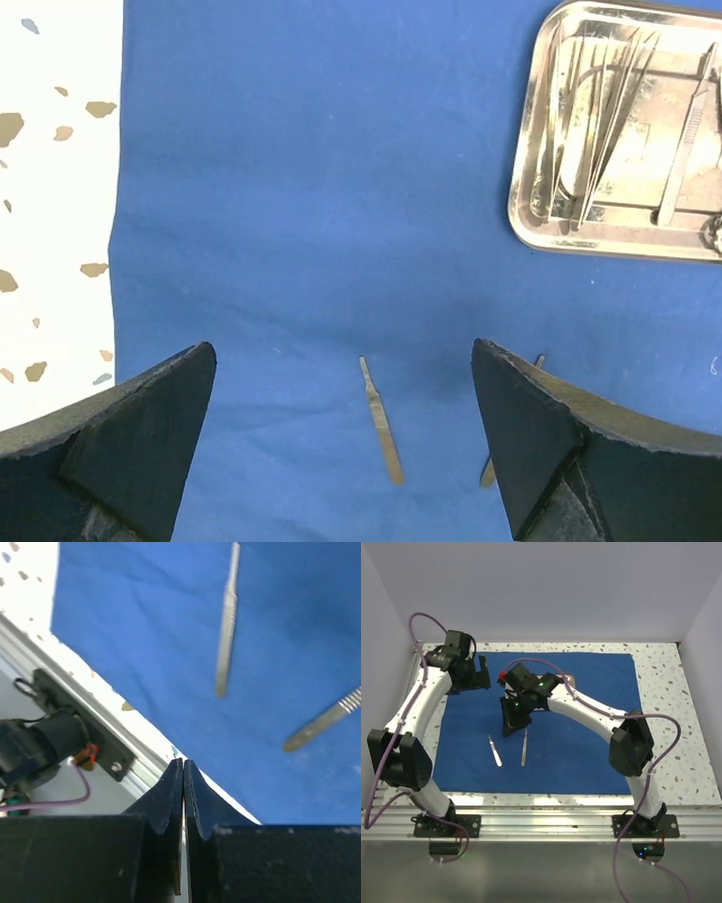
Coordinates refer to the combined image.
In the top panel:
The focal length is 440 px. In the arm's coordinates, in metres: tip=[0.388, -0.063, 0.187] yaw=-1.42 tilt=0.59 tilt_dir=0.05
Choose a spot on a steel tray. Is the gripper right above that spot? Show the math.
Steel tray: at (522, 180)
Going straight down, the gripper lands at: (336, 250)
Error right in the image ≈ 0.130 m
Error up in the image ≈ 0.049 m
Image right, in the arm's axes = (cos(yaw), sin(yaw)) = (cos(-1.42), sin(-1.42)) = (0.150, -0.989)
Image up, in the arm's axes = (-sin(yaw), cos(yaw)) = (0.989, 0.150)
Move = error right × image right + error up × image up = 0.130 × (0.150, -0.989) + 0.049 × (0.989, 0.150) = (0.068, -0.121) m
Goal = tip + move = (0.388, -0.063) + (0.068, -0.121) = (0.456, -0.184) m
Length of the move = √(0.068² + (-0.121)²) = 0.139 m
Lined up (within 0.02 m)? 0.139 ≥ 0.02, so no
